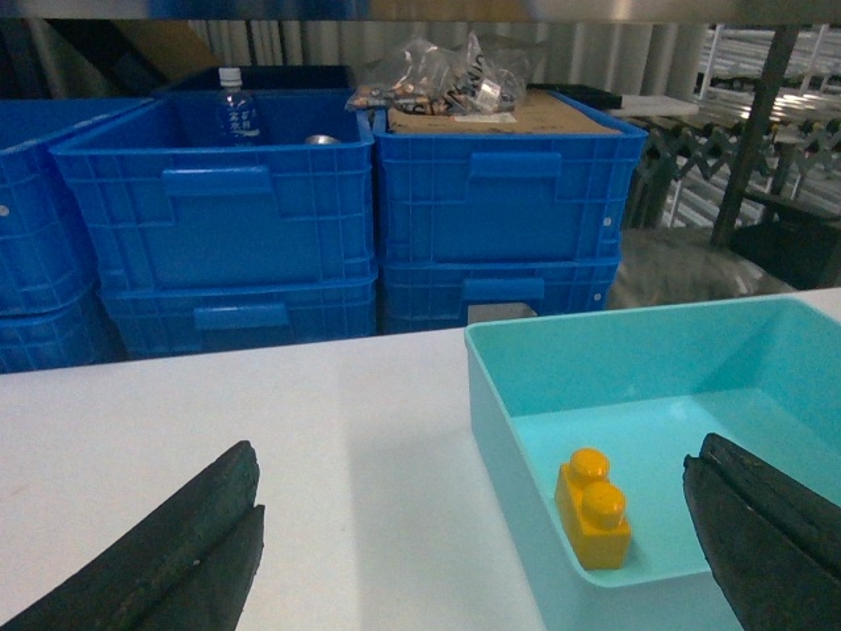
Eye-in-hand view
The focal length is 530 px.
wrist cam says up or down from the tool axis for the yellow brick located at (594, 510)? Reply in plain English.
The gripper, to aim squarely at the yellow brick located at (594, 510), must move in the image down.
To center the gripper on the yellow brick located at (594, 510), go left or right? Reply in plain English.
Relative to the end effector, the yellow brick located at (594, 510) falls on the right.
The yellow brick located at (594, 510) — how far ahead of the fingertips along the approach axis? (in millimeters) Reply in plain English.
The gripper's remaining advance to be level with the yellow brick located at (594, 510) is 149 mm.
